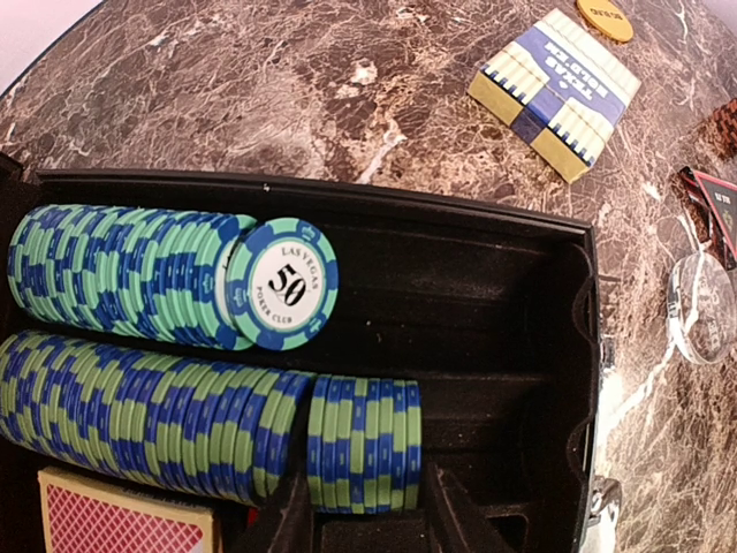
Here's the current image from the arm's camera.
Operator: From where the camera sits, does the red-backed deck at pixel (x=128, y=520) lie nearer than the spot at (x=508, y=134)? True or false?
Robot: true
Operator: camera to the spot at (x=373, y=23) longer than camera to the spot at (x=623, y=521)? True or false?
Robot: true
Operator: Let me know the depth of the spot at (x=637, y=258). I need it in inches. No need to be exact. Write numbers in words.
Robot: six inches
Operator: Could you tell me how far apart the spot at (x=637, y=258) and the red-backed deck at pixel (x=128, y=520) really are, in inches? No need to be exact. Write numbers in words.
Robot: nine inches
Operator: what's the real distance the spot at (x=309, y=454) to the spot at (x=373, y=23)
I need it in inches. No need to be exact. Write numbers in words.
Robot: eight inches
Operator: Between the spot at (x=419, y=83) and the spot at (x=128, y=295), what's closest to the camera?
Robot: the spot at (x=128, y=295)
